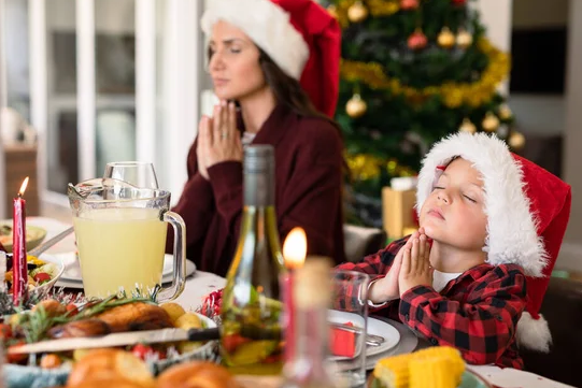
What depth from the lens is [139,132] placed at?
4.31 meters

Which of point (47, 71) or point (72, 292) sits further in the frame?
point (47, 71)

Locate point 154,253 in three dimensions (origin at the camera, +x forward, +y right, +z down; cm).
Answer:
(115, -21, 9)

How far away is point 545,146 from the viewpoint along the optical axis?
510cm

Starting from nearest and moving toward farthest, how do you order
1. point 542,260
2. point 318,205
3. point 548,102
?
point 542,260 < point 318,205 < point 548,102

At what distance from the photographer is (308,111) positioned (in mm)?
2103

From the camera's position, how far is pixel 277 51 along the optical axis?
83.3 inches

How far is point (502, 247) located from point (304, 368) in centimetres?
80

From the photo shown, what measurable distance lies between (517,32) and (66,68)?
3354mm

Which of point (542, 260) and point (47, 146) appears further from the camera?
point (47, 146)

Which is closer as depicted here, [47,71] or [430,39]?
[430,39]

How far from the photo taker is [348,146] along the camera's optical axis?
11.7 ft

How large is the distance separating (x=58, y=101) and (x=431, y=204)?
4238mm

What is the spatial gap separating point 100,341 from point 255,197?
20cm

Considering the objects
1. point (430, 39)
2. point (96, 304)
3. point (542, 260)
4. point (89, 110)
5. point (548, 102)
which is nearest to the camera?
point (96, 304)

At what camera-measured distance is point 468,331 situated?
103cm

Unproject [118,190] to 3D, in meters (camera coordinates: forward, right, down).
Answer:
(1.22, -0.28, -0.01)

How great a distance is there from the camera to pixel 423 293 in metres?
1.10

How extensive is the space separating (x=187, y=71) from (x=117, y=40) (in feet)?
2.25

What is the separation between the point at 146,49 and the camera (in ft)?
13.8

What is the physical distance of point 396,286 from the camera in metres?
1.18

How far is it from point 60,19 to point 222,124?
3185mm

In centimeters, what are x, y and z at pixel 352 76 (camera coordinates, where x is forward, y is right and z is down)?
(348, 28, -54)
